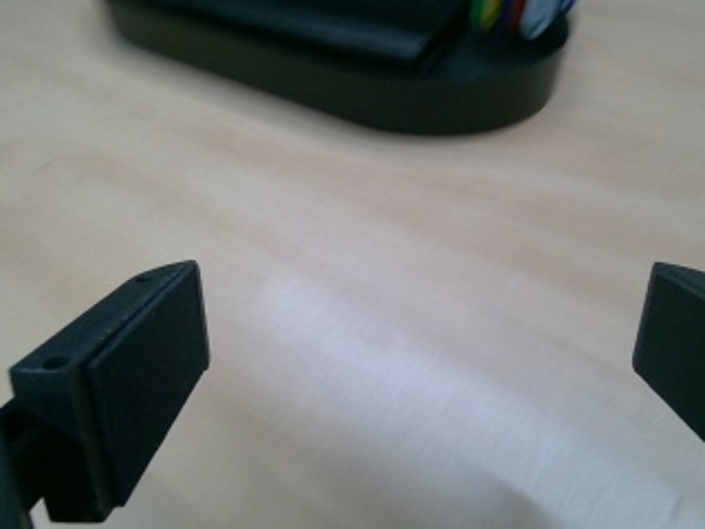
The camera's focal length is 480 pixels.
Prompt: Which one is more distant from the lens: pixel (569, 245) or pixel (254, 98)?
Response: pixel (254, 98)

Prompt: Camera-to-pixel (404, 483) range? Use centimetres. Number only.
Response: 12.1

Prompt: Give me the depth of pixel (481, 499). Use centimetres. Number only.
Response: 11.8

